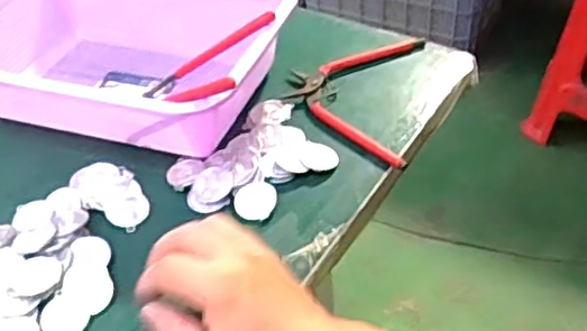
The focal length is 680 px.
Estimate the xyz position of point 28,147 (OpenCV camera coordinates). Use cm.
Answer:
(-21.2, -1.4, 55.5)

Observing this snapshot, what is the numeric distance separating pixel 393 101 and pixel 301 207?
140mm

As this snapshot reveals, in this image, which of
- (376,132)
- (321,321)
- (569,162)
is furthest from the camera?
(569,162)

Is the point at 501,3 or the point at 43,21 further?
the point at 501,3

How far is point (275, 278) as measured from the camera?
0.377 metres

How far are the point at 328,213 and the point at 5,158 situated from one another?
10.39 inches

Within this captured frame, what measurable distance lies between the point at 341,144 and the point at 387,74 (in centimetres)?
9.8

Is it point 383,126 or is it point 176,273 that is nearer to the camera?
point 176,273

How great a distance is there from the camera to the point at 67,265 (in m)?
0.451

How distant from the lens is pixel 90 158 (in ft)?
1.777

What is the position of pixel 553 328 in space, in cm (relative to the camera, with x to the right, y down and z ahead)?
(49.8, 31.1, 127.8)

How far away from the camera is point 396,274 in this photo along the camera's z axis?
1.252m

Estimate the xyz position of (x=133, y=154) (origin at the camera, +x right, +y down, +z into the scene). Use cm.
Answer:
(-12.6, -0.9, 54.0)

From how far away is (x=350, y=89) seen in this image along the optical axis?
1.909ft

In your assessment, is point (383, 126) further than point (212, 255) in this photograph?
Yes

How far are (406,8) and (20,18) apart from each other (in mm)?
1308

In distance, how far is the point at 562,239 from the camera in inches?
62.28

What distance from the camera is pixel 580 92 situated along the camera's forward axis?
144.0cm

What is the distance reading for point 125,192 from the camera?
50.0cm

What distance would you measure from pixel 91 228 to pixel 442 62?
32.6 cm

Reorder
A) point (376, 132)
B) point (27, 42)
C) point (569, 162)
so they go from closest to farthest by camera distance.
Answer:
1. point (376, 132)
2. point (27, 42)
3. point (569, 162)

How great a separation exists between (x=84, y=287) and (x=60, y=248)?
1.45 inches

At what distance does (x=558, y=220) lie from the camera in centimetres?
158.2
